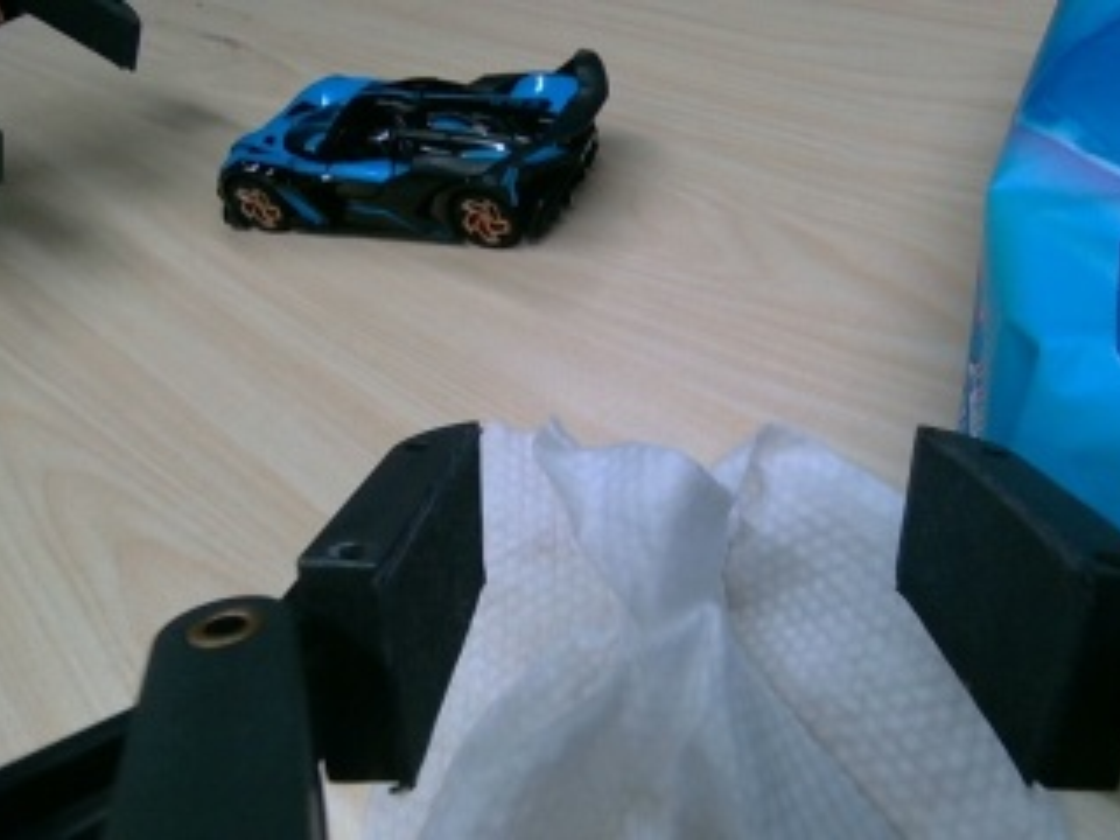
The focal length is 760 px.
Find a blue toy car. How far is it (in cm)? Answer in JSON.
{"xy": [432, 159], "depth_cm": 23.8}
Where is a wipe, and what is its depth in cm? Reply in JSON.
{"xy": [705, 691], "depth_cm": 13.5}
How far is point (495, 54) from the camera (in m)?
0.34
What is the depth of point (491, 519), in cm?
18.0
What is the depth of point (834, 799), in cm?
12.7
